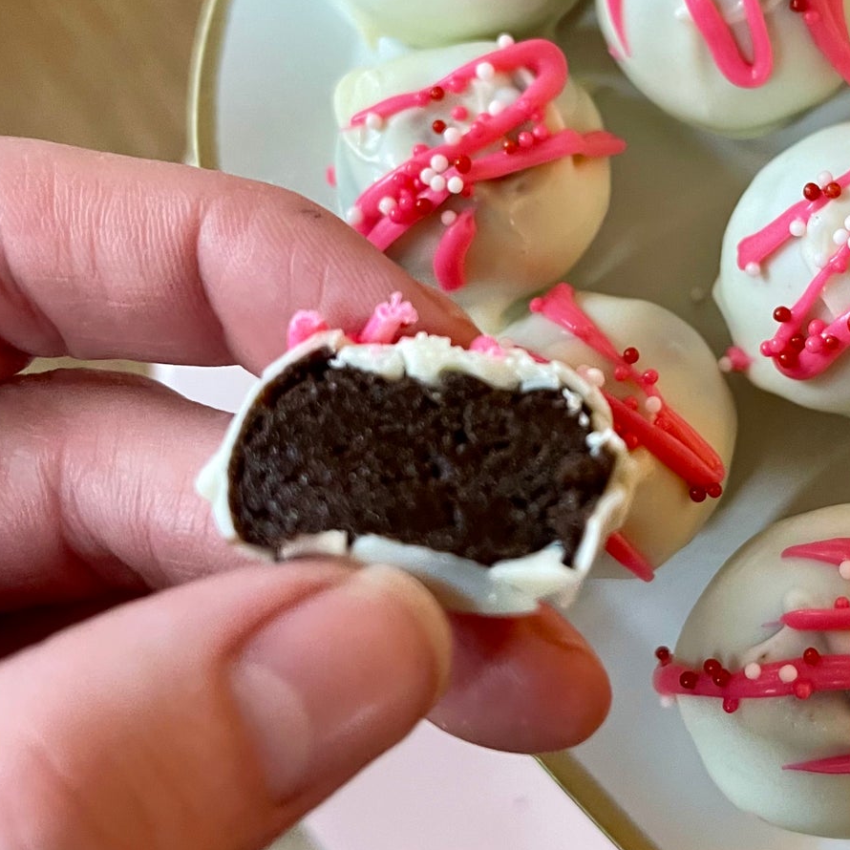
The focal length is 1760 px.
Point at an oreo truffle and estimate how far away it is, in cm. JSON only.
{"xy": [428, 467], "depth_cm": 14.2}
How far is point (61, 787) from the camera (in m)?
0.13
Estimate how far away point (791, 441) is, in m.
0.22
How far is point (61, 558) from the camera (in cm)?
19.0
